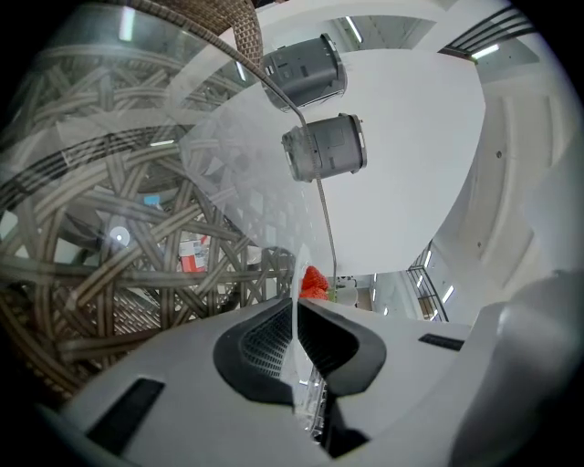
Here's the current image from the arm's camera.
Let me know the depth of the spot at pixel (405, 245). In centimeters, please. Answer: 222 cm, roughly.
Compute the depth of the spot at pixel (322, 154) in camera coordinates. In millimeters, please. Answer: 1134 mm, roughly.
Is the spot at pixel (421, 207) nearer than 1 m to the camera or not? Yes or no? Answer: No
